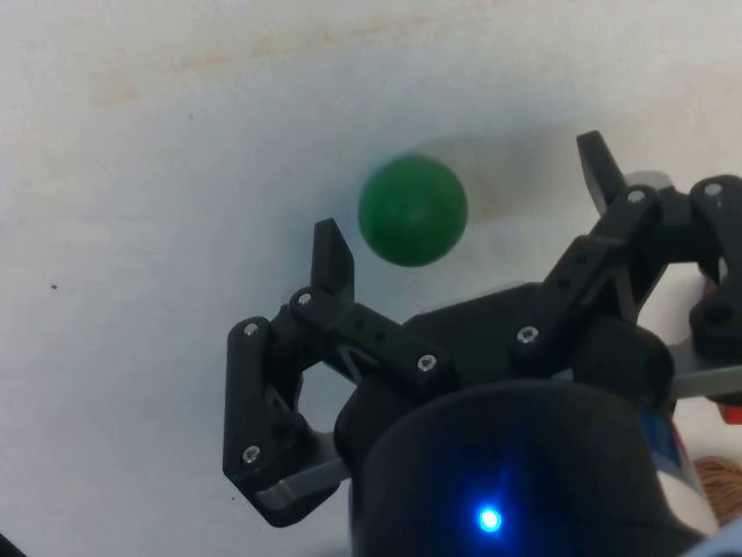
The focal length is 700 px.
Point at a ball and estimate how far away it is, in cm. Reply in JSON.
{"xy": [414, 210], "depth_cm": 26.0}
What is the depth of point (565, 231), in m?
0.308
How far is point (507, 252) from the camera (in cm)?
31.7
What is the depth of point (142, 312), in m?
0.355
